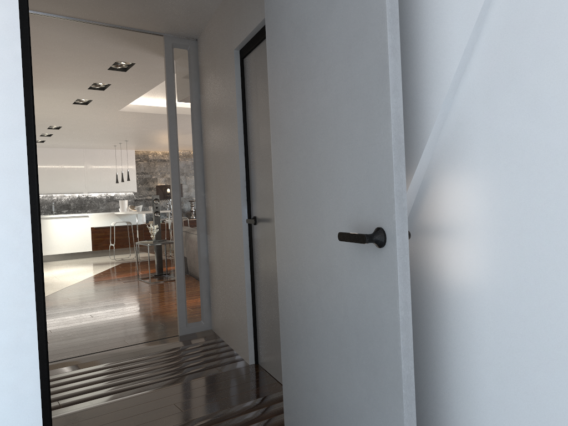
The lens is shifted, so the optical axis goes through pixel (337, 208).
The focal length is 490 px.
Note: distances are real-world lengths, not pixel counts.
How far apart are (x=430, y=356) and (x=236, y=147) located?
7.22ft

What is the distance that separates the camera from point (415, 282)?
1.57 meters

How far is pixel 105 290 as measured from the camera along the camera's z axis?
6.52 metres

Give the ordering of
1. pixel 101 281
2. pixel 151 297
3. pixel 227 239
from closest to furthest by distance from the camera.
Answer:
pixel 227 239 < pixel 151 297 < pixel 101 281

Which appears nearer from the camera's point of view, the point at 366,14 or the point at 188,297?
the point at 366,14

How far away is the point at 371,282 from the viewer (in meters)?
1.46

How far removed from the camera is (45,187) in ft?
35.4

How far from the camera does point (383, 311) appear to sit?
1.41 metres

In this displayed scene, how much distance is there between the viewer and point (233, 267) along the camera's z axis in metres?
3.50

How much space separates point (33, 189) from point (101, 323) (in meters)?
3.51

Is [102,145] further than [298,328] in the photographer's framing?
Yes

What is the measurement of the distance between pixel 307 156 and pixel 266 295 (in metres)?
1.46

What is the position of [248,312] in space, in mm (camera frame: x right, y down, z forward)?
(-595, 698, 3261)

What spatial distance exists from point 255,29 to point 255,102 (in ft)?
1.44

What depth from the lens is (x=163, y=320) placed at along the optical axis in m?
4.62

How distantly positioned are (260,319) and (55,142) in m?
8.89

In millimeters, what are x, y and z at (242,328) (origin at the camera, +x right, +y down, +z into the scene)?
(-655, 830, 3361)

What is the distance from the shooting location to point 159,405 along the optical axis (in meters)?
2.66

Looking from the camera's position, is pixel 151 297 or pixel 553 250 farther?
pixel 151 297

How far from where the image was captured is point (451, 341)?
56.2 inches

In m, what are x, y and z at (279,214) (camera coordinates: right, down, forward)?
(-0.25, 0.03, 2.11)

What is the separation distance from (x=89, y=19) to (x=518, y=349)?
3.79 meters

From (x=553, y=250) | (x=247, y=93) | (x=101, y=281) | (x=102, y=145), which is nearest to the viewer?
(x=553, y=250)
